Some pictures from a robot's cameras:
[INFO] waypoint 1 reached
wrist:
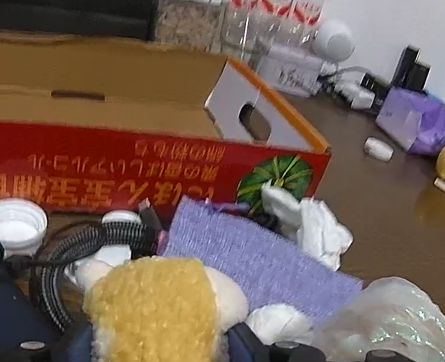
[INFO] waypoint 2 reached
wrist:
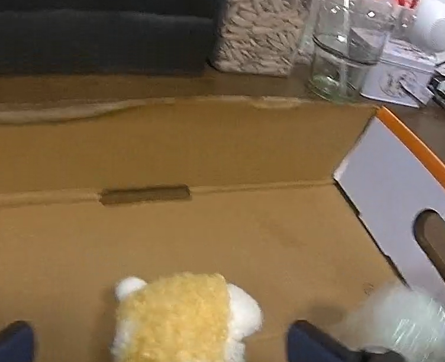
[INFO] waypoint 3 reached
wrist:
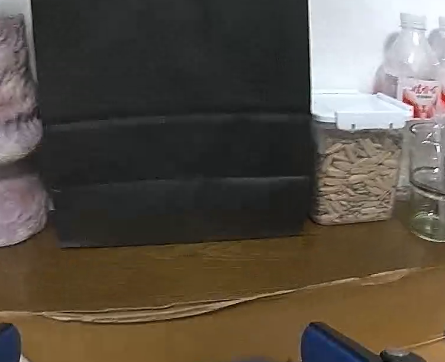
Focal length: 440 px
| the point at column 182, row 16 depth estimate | 38.2 centimeters |
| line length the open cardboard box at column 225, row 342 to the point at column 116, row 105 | 24.7 centimeters |
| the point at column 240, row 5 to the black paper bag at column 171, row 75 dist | 9.1 centimeters |
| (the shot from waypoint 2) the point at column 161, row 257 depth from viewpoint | 25.1 centimeters |
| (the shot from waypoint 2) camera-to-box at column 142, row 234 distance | 26.1 centimeters |
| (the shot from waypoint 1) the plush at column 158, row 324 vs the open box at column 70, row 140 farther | The open box |
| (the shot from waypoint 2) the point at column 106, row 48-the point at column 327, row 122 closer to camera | The point at column 327, row 122 |
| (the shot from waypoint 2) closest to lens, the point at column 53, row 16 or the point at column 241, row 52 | The point at column 53, row 16 |
